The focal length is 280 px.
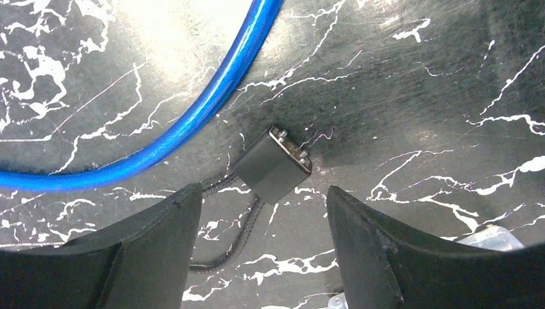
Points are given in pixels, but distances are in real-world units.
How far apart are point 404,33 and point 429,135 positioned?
0.055 meters

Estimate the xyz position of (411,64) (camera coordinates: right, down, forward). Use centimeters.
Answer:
(7.1, -4.5, 13.5)

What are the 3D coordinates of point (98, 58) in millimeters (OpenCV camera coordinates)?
(-94, -55, 153)

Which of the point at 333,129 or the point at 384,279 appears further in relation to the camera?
the point at 333,129

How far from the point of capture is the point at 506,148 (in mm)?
147

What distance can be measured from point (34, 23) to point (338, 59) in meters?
0.163

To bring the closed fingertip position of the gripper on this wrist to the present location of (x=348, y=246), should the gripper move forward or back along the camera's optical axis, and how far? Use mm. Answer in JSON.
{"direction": "back", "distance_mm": 39}

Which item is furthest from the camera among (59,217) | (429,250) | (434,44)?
(59,217)

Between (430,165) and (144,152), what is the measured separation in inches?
6.56

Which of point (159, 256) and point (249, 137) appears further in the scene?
point (249, 137)

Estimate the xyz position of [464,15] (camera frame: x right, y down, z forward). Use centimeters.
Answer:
(8.9, -6.4, 12.3)

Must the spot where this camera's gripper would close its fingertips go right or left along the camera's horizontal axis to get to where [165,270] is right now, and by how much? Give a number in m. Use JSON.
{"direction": "left", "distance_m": 0.034}

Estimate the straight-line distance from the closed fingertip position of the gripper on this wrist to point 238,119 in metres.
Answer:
0.042

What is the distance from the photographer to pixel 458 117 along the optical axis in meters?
0.143

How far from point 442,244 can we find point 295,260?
0.140 meters

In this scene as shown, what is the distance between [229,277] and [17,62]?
19.6 centimetres

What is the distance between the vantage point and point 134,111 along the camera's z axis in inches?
6.44

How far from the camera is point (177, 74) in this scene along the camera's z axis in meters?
0.151

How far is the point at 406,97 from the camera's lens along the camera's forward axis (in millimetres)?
142

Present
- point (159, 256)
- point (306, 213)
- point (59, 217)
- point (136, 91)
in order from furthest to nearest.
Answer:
point (59, 217) > point (306, 213) > point (136, 91) > point (159, 256)

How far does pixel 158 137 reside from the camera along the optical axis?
0.163 m

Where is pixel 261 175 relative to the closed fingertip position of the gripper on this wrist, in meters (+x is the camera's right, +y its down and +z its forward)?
(-0.001, -0.007, 0.009)

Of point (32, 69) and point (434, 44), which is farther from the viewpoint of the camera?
point (32, 69)

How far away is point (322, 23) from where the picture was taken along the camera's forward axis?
132 millimetres

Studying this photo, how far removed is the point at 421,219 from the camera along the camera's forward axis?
172 mm

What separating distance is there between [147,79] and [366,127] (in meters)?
0.124

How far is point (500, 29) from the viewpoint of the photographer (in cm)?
12.4
